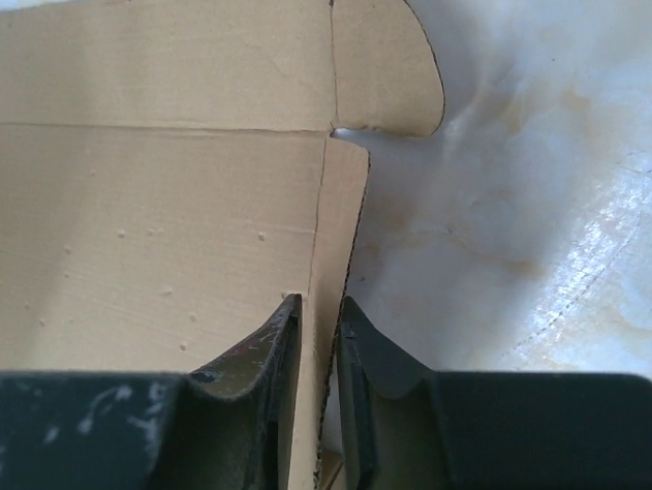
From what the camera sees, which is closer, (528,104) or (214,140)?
(528,104)

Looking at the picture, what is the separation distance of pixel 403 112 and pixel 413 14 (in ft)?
0.102

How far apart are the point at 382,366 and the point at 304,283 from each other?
95 mm

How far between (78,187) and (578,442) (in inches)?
10.39

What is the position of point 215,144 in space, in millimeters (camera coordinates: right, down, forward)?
(-52, -47, 189)

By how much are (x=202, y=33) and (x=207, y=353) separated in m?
0.144

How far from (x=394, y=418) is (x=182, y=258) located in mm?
171

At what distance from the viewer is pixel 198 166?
194mm

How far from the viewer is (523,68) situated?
0.420 feet

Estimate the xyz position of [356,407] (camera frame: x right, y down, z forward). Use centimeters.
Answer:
(0.5, 2.6, 6.4)

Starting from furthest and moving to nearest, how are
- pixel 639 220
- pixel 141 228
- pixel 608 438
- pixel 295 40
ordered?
pixel 141 228 > pixel 295 40 > pixel 639 220 > pixel 608 438

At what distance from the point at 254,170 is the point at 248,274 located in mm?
47

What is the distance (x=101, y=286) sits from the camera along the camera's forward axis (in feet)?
0.735

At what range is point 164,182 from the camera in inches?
8.00

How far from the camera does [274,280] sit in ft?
0.582

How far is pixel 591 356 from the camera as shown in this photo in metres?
0.151

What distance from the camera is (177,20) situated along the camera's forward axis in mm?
176

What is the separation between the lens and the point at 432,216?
0.159 metres

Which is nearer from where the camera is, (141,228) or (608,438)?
(608,438)

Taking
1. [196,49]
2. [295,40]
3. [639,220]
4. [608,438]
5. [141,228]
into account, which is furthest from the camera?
[141,228]

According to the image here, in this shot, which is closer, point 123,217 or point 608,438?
point 608,438

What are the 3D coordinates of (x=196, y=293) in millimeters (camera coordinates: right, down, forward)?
(-62, 23, 195)

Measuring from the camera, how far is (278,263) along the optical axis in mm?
177
